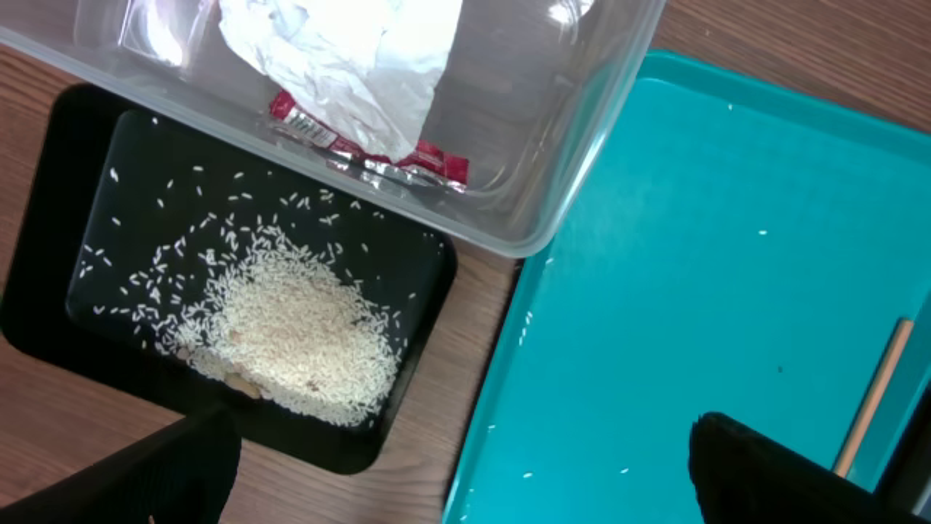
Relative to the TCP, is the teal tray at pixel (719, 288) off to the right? yes
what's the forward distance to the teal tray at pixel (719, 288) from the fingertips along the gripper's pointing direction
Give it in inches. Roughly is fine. 9
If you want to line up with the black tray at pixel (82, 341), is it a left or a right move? left
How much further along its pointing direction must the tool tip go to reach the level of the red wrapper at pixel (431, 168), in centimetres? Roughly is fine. 21
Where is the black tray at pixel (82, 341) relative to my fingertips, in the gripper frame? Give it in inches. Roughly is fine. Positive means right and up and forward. -11, -5, 8
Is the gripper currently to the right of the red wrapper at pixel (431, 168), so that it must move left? yes
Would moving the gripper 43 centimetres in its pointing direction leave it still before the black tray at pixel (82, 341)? no
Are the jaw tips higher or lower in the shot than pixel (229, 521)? higher
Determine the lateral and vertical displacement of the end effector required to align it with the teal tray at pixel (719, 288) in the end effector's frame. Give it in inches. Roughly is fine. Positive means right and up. 7, -4
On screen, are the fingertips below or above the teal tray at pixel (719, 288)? below
